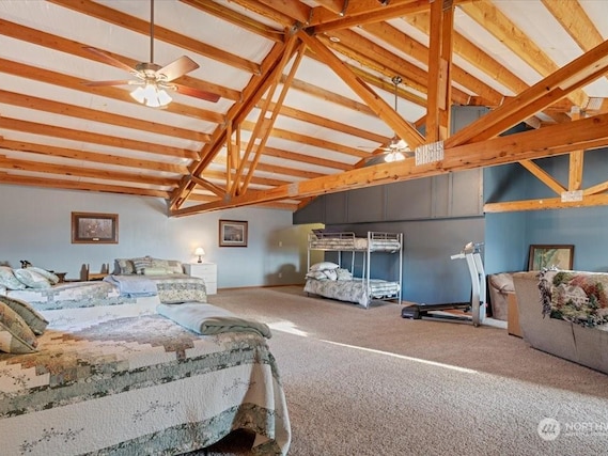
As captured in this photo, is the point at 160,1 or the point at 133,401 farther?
the point at 160,1

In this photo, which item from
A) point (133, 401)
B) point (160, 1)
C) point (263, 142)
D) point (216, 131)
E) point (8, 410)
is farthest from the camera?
point (216, 131)

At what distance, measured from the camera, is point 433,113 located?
3.31 meters

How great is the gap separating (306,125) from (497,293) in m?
4.60

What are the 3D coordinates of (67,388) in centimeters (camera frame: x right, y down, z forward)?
(-118, 80, 179)

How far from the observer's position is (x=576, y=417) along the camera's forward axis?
2.61 metres

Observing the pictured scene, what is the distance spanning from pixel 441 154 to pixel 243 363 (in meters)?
2.50

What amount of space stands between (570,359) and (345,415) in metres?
2.75

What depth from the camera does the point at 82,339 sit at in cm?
236

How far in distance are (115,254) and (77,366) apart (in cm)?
719

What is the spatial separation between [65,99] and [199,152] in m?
2.42

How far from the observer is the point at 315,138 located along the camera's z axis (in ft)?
23.9

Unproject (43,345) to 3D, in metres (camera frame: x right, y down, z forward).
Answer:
(-1.59, 0.72, 2.19)

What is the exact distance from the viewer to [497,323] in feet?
18.9

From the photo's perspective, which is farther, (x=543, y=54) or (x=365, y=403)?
(x=543, y=54)

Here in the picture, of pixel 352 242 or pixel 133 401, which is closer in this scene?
pixel 133 401

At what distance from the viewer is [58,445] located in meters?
1.73

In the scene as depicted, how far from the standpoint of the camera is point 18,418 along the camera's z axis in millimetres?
1662

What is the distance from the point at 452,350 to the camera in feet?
13.9

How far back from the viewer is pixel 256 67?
5156 mm

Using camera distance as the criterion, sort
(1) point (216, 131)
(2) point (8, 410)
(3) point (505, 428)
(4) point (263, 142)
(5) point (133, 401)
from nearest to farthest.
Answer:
(2) point (8, 410), (5) point (133, 401), (3) point (505, 428), (4) point (263, 142), (1) point (216, 131)

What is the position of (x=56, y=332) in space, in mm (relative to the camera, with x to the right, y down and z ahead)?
(-1752, 740, 2526)

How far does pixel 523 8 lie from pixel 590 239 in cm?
539
